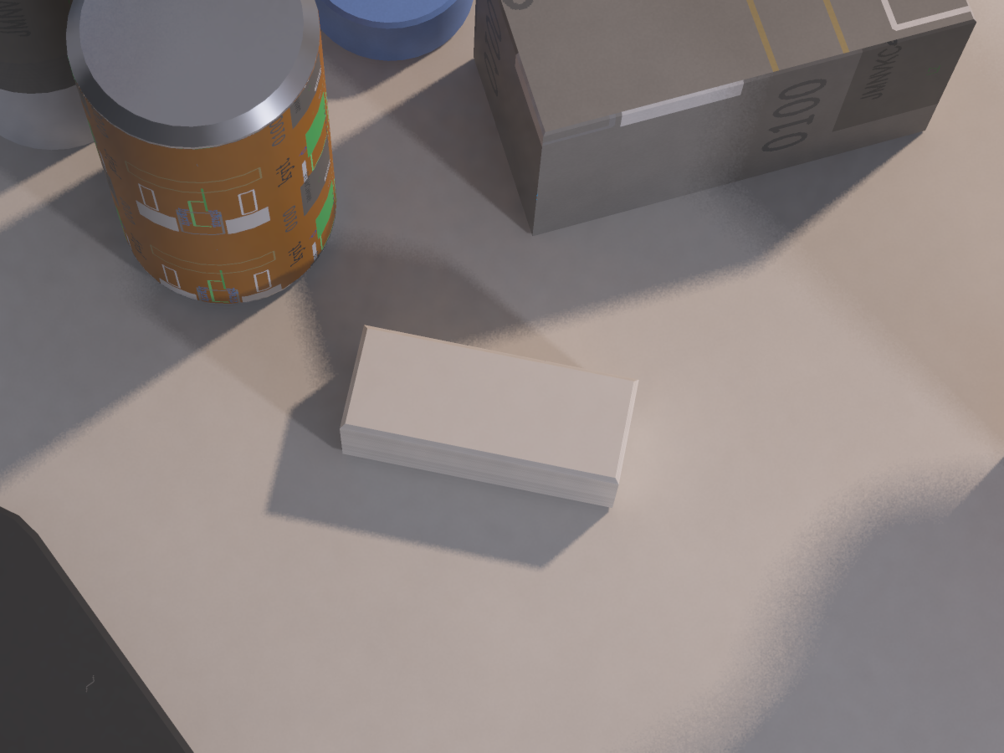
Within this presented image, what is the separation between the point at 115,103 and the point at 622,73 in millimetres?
146

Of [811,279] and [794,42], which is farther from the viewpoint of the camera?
[811,279]

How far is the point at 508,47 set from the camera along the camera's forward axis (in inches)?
26.30

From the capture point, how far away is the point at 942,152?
0.734m

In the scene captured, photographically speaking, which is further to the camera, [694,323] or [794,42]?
[694,323]

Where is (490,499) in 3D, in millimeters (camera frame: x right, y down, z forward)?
(-3, 36, 693)

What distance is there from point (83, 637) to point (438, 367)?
0.127 metres

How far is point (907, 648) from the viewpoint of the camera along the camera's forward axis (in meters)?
0.682

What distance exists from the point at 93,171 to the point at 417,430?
0.458 feet

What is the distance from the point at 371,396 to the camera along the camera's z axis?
0.673 metres

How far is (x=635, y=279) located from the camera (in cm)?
71.7

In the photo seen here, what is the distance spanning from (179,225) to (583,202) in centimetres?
12.8

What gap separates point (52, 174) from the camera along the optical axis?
72.3 centimetres

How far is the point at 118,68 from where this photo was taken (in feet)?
1.970

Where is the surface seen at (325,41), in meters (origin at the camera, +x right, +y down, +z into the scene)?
(-0.056, -0.106, 0.740)

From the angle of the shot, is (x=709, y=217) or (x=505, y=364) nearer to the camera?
(x=505, y=364)

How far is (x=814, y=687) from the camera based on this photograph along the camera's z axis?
677 millimetres

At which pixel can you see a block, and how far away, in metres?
(488, 416), 0.672 metres
